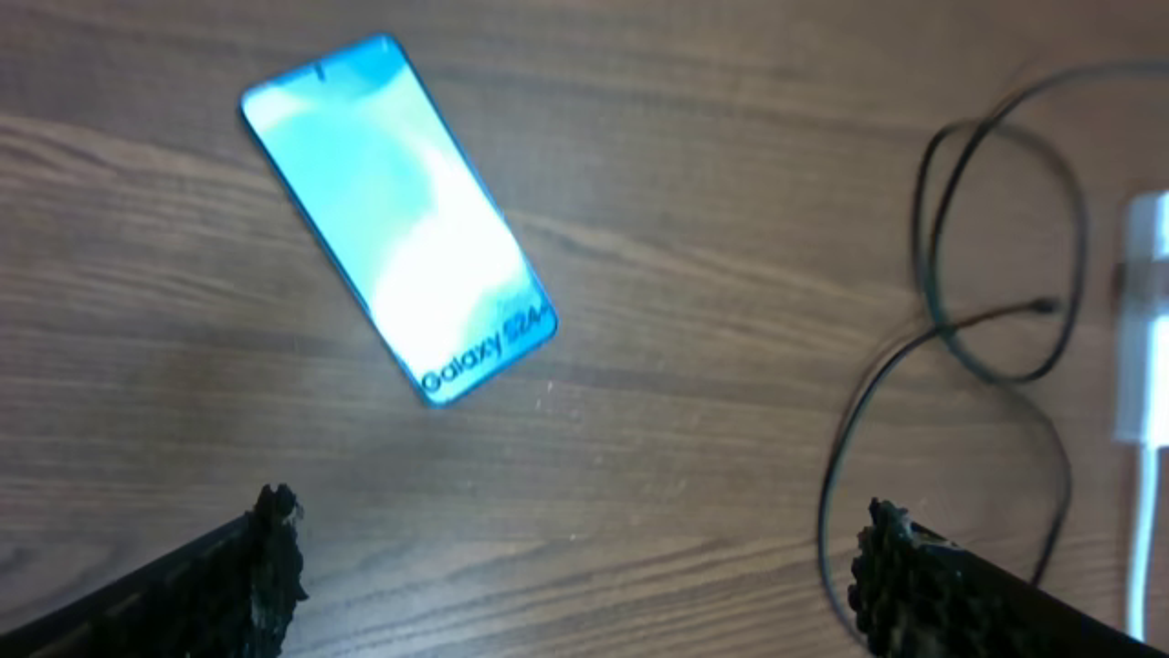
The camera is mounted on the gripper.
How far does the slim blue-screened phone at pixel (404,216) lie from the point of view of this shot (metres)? approximately 0.269 metres
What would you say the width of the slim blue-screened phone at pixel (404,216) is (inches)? approximately 2.9 inches
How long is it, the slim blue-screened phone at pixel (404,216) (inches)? approximately 6.2 inches
